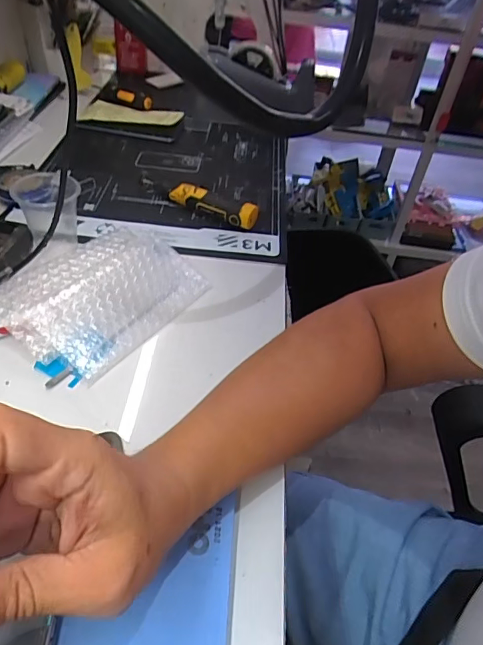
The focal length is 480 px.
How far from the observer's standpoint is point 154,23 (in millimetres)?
288

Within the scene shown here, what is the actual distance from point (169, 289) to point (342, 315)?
181 mm

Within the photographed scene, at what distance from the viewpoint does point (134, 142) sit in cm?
74.1

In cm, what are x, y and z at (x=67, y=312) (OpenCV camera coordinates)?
(-15.4, -0.9, 42.0)

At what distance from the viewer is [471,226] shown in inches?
60.41

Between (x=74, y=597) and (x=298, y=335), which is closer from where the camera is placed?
(x=74, y=597)

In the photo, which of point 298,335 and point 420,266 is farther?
point 420,266

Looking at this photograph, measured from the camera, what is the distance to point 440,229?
1469 millimetres

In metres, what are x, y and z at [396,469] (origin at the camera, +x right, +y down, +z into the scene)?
(0.413, 0.390, 1.264)

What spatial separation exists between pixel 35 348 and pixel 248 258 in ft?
0.820

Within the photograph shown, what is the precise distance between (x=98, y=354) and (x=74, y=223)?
0.200 m

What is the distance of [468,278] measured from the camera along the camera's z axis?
1.103 feet

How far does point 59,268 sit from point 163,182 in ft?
0.734

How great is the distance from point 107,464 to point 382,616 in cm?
36.9

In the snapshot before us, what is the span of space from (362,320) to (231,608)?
222 mm

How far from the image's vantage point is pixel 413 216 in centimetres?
148.0

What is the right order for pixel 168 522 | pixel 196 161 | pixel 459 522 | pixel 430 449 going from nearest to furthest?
pixel 168 522
pixel 459 522
pixel 196 161
pixel 430 449

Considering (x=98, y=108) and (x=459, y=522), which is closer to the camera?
(x=459, y=522)

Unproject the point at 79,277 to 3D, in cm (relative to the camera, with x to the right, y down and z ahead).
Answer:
(-15.3, -4.2, 44.9)

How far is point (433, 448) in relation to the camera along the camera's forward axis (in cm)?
126.6

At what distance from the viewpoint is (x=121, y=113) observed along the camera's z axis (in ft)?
2.538

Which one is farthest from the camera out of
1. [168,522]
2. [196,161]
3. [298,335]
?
[196,161]

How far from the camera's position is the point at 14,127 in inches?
28.10
